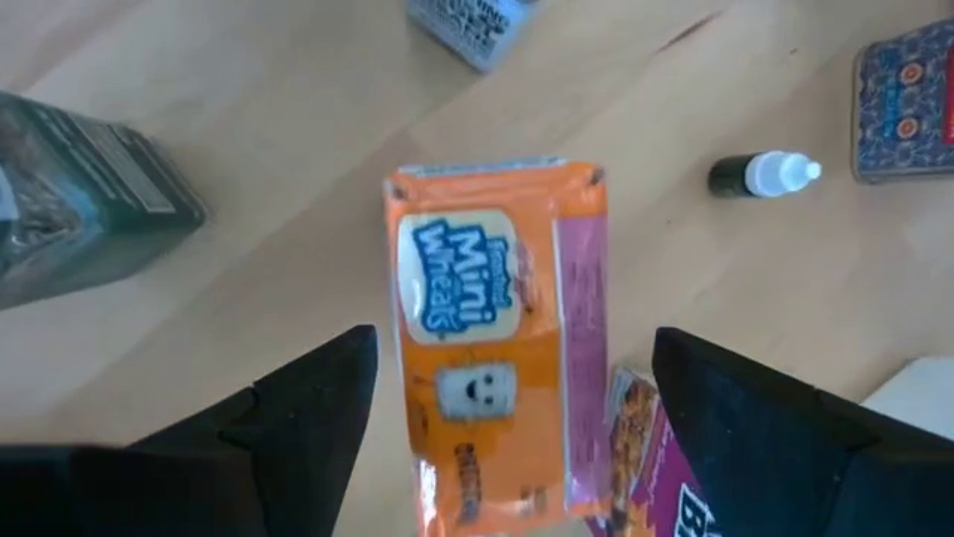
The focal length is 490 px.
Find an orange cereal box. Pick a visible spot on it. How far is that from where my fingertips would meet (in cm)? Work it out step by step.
Where the fingertips would meet: at (521, 349), depth ~ 10.9 cm
Orange cereal box: at (495, 224), depth ~ 8.3 cm
Ahead = object depth - fingertip depth = 8.3 - 10.9 = -2.6 cm
Right of the fingertips ~ -0.7 cm
Down from the fingertips ~ -2.6 cm
Straight-line distance = sqrt(ahead**2 + right**2 + down**2) = sqrt((-2.6)**2 + (-0.7)**2 + (-2.6)**2) = 3.7 cm
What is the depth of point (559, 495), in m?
0.09
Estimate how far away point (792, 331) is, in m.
0.24
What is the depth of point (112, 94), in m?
0.18
